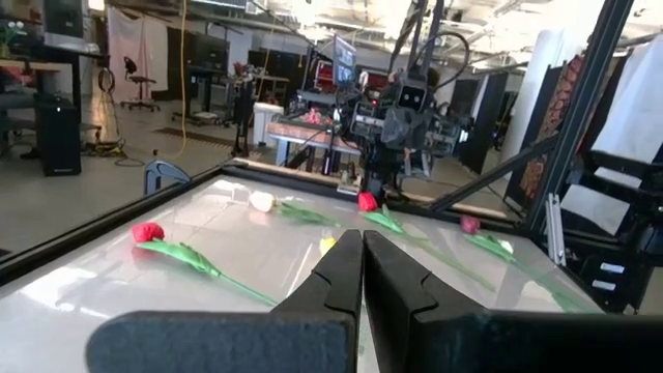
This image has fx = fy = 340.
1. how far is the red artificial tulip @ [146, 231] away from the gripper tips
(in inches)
Approximately 16.0 inches
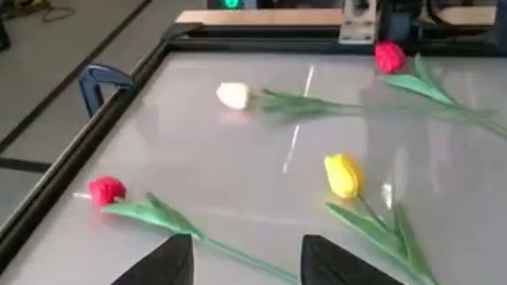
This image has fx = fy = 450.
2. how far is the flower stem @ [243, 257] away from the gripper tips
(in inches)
Approximately 12.3 inches
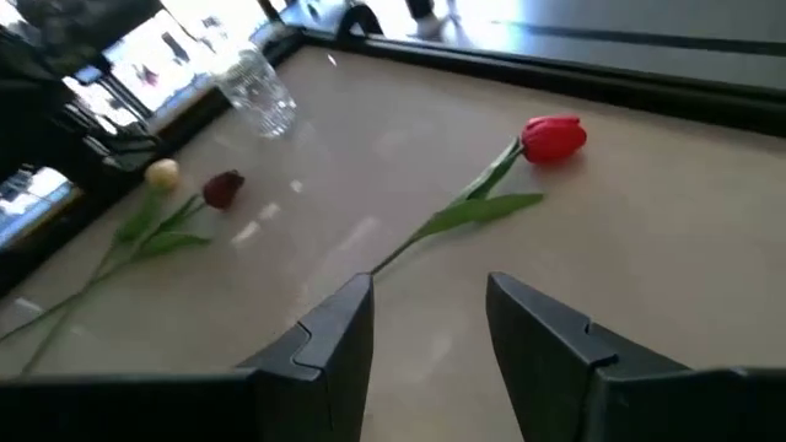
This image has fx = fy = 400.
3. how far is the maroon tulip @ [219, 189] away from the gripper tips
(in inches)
Approximately 14.9 inches
